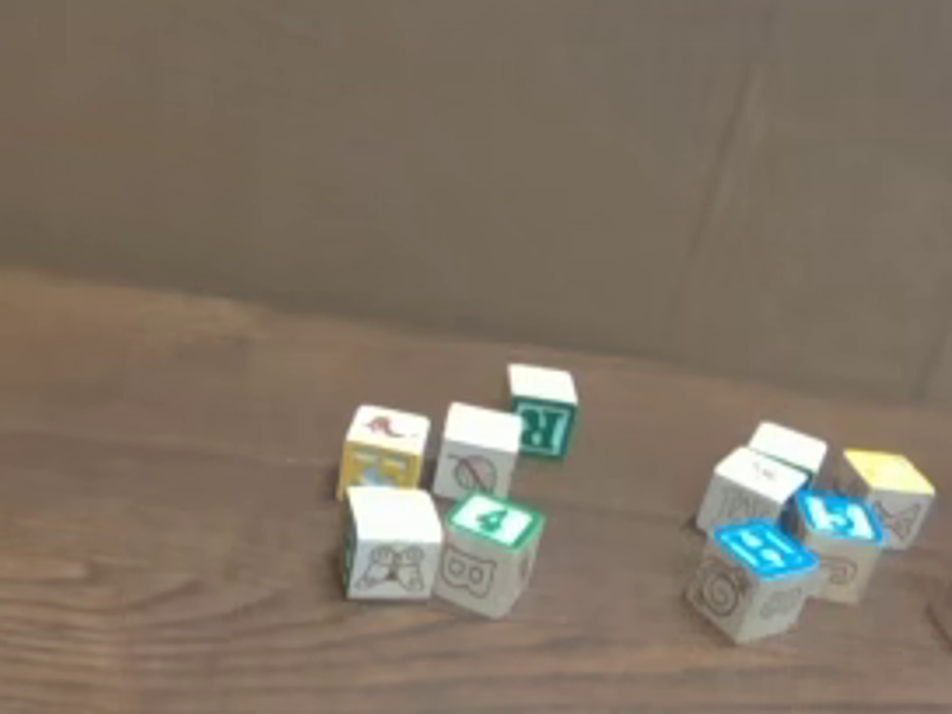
Quick check: is the white cube located at (393, 540) less than 1.5 centimetres wide?
no

Given the white cube located at (393, 540), is the teal-marked cube located at (540, 386) down or up from it in the picture?
up

Taking the white cube located at (393, 540) as the fixed target, in which direction, right or left, must the teal-marked cube located at (540, 386) travel within the frame?
left

